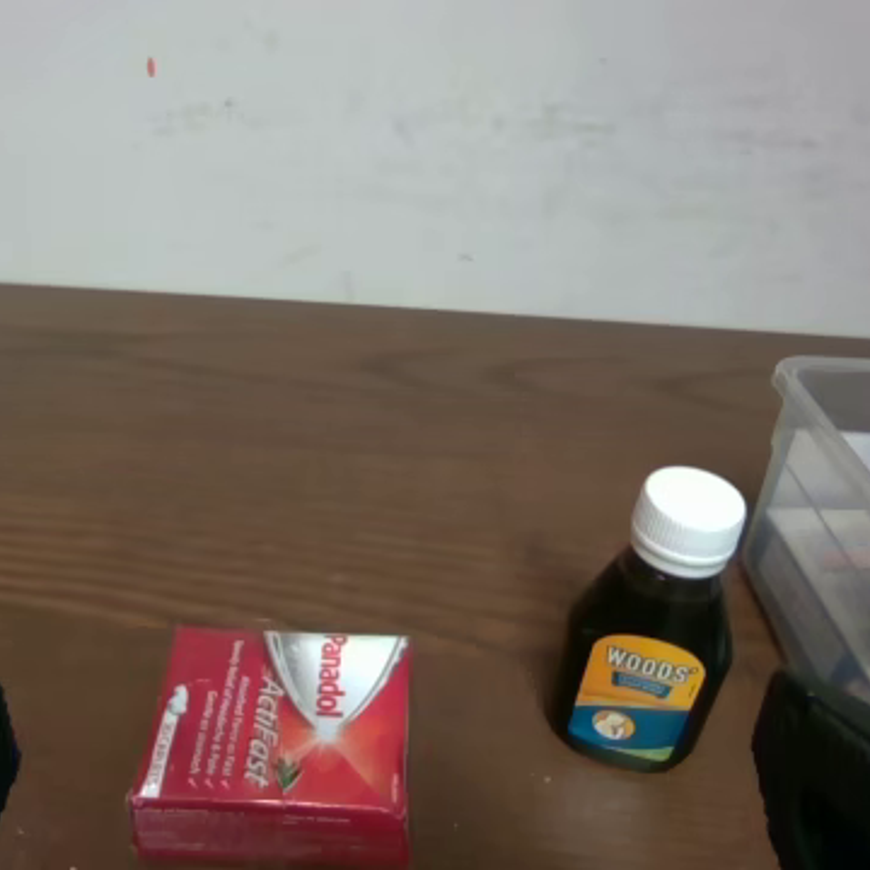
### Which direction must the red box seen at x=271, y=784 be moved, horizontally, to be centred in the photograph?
right

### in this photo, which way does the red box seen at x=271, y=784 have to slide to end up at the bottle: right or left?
right

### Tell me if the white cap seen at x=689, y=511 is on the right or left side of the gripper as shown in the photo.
right

